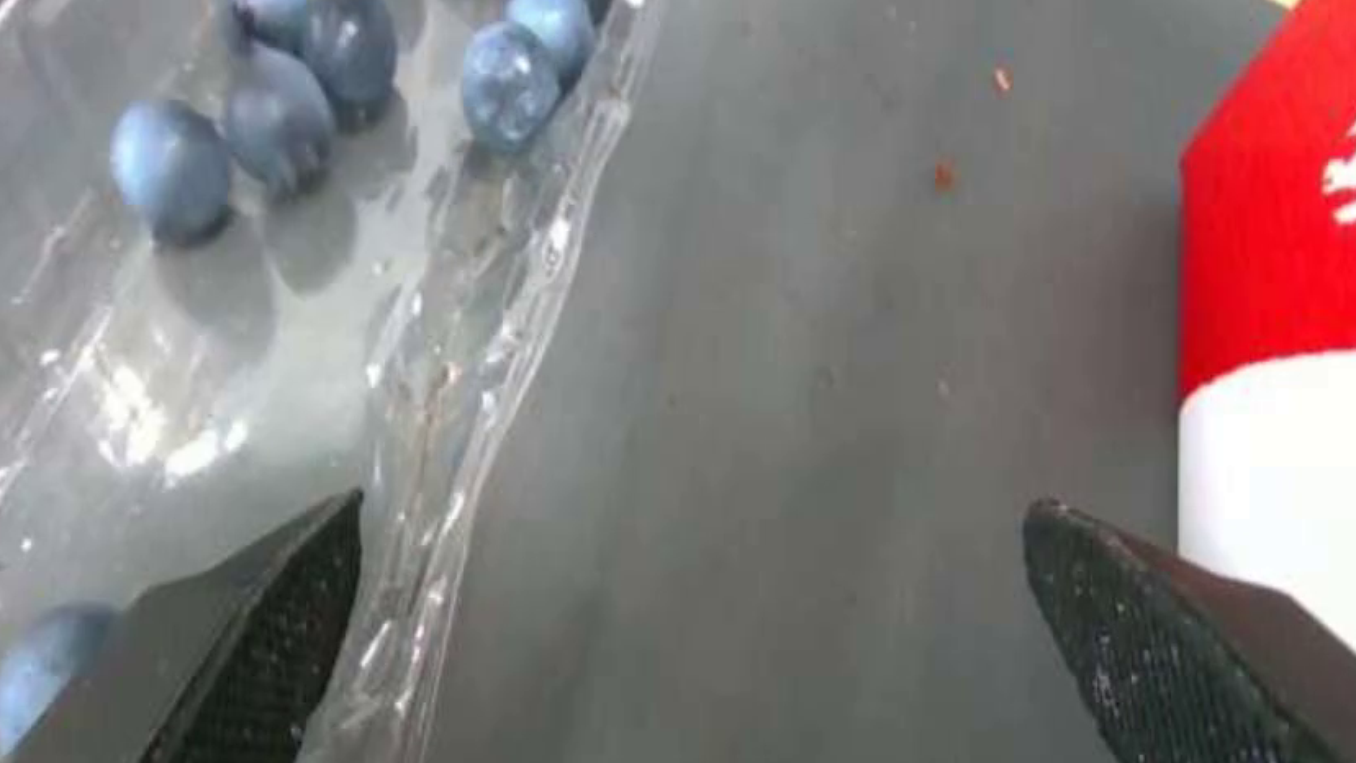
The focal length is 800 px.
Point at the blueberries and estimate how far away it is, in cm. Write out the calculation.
Location: (326, 45)
Opposite edges: (313, 73), (391, 25)
Size in the image = √((391 - 313)² + (73 - 25)²) = 92 px
True size ≈ 1.8 cm
Depth = focal length × true size / size in the image = 800 × 1.8 / 92 = 15.7 cm
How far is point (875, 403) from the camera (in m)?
0.164
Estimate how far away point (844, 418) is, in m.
0.161
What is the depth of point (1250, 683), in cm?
7.8
